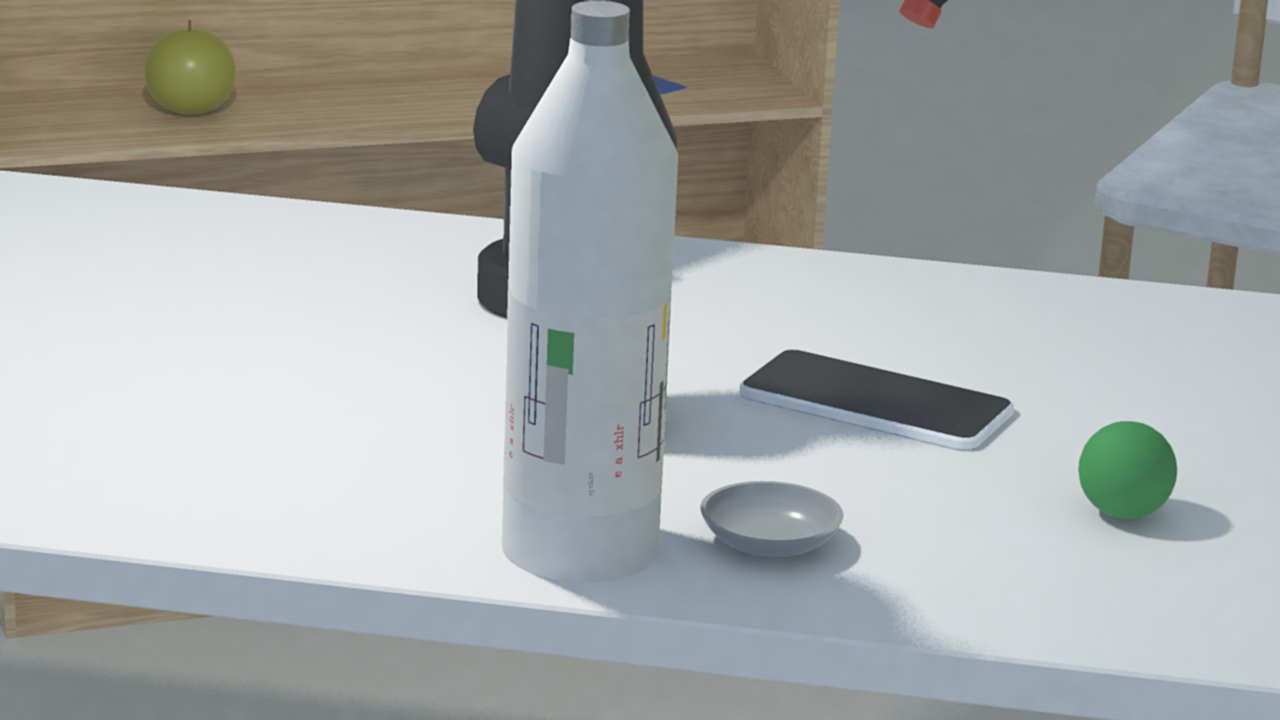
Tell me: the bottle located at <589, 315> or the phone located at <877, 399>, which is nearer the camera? the bottle
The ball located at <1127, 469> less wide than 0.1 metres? yes
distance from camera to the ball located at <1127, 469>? 1.76 metres
